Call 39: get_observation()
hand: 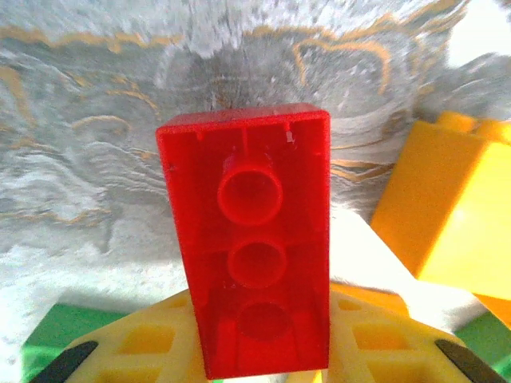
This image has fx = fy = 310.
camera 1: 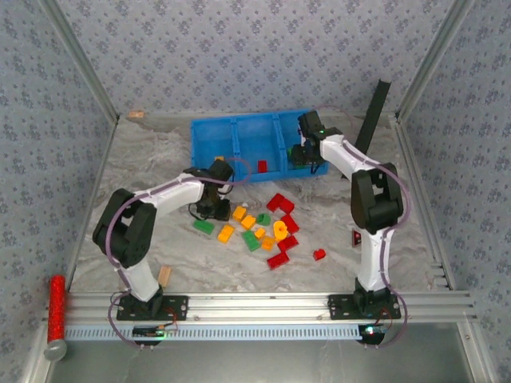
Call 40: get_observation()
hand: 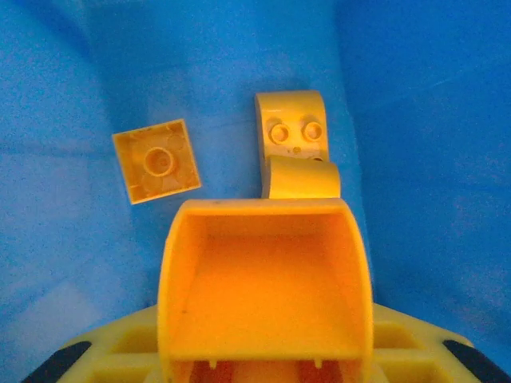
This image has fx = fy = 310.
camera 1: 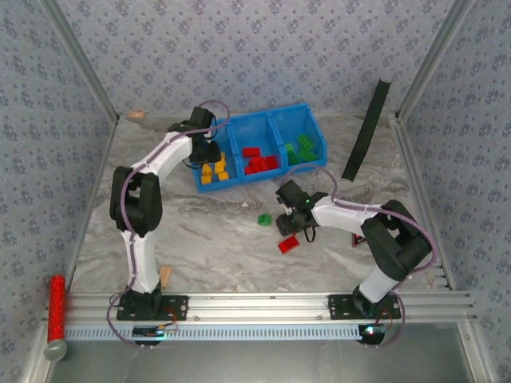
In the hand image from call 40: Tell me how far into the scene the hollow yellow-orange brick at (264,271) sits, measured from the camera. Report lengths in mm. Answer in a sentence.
From the lens, the hollow yellow-orange brick at (264,271) is about 72 millimetres away.

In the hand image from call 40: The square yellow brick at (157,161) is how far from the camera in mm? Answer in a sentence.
The square yellow brick at (157,161) sits 143 millimetres from the camera.

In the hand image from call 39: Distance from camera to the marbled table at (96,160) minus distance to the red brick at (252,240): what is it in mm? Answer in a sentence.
Compared with the red brick at (252,240), the marbled table at (96,160) is farther from the lens by 26 millimetres.

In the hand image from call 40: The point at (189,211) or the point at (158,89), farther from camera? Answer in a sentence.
Of the pair the point at (189,211) and the point at (158,89), the one farther out is the point at (158,89).

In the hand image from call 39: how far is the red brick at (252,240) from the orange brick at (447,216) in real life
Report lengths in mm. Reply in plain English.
Straight-line distance, the orange brick at (447,216) to the red brick at (252,240): 48 millimetres.

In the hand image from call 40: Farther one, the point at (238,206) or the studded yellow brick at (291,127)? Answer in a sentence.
Between the point at (238,206) and the studded yellow brick at (291,127), the greater distance from the camera belongs to the studded yellow brick at (291,127).

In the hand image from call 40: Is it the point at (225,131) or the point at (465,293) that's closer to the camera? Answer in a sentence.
Looking at the point at (225,131) and the point at (465,293), what sits nearer the lens is the point at (465,293).

